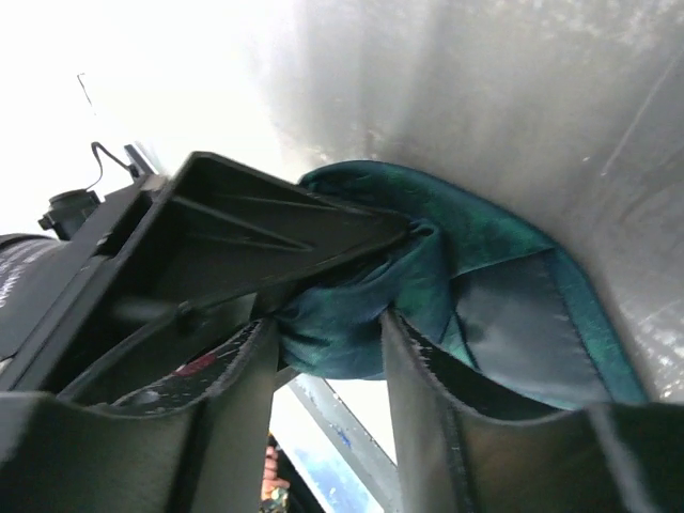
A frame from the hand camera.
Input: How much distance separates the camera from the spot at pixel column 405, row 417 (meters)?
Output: 0.101 meters.
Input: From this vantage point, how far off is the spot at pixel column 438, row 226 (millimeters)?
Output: The spot at pixel column 438, row 226 sits about 139 millimeters away.
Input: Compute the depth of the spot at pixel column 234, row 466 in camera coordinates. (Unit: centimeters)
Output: Approximately 8.0 centimeters.
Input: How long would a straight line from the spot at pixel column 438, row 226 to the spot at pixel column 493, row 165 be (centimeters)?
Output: About 3.1 centimeters, straight-line.
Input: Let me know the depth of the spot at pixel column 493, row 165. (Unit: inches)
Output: It's roughly 4.5 inches from the lens.
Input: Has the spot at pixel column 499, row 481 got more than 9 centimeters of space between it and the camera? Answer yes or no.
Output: No
